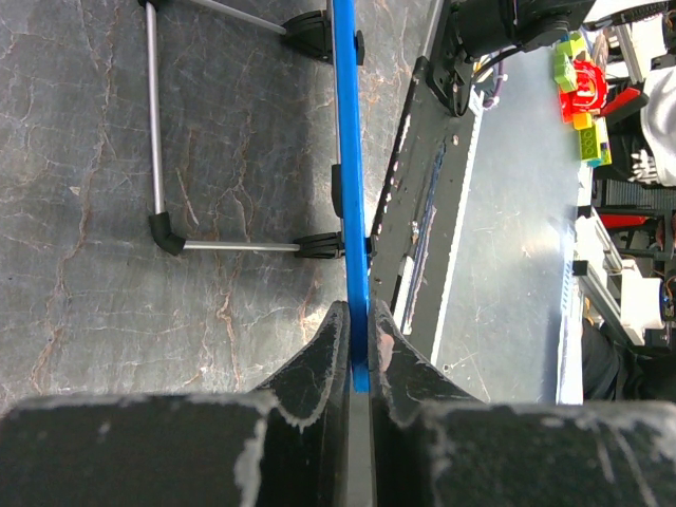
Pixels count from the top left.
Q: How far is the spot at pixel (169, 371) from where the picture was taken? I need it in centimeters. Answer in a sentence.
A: The spot at pixel (169, 371) appears at a camera distance of 26.1 centimeters.
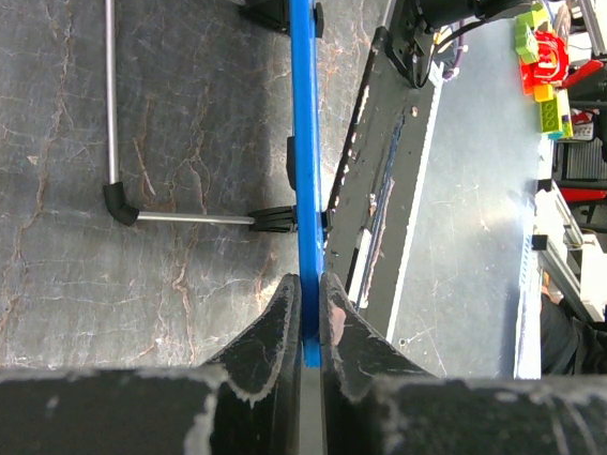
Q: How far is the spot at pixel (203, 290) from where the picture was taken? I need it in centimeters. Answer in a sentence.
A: The spot at pixel (203, 290) appears at a camera distance of 30.0 centimeters.
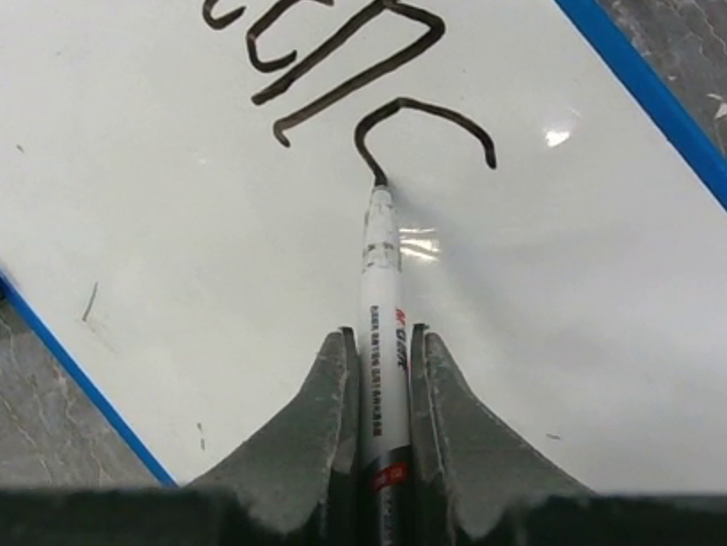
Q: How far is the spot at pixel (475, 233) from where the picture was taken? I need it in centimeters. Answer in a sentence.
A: The spot at pixel (475, 233) appears at a camera distance of 18.5 centimeters.
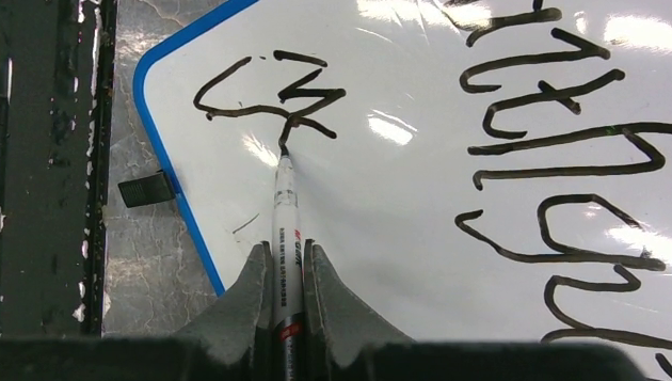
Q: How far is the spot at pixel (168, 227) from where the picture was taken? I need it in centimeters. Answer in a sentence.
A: The spot at pixel (168, 227) appears at a camera distance of 23.7 centimeters.
